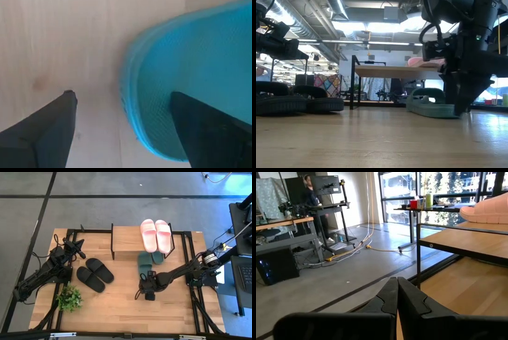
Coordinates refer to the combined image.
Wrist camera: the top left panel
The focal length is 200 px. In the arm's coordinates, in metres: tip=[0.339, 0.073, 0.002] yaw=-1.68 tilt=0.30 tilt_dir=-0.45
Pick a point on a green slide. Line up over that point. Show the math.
Green slide: pixel (221, 63)
Going straight down, the gripper lands at: (124, 99)
Gap right in the image ≈ 0.055 m
Gap up in the image ≈ 0.022 m
Image right, in the arm's axes = (cos(yaw), sin(yaw)) = (cos(-1.68), sin(-1.68)) = (-0.109, -0.994)
Image up, in the arm's axes = (-sin(yaw), cos(yaw)) = (0.994, -0.109)
Move = gap right · image right + gap up · image up = 0.055 · (-0.109, -0.994) + 0.022 · (0.994, -0.109) = (0.016, -0.057) m
Target = tip + move = (0.339, 0.073) + (0.016, -0.057) = (0.355, 0.016) m
Length of the move = √(0.016² + (-0.057)²) = 0.059 m
Lined up already (within 0.02 m)? 0.059 ≥ 0.02, so no
